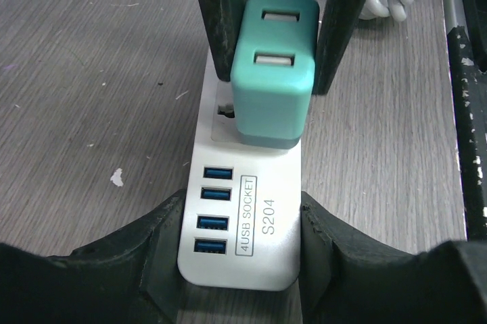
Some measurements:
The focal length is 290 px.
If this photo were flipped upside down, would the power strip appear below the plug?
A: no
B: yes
A
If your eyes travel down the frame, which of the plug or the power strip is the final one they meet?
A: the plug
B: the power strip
B
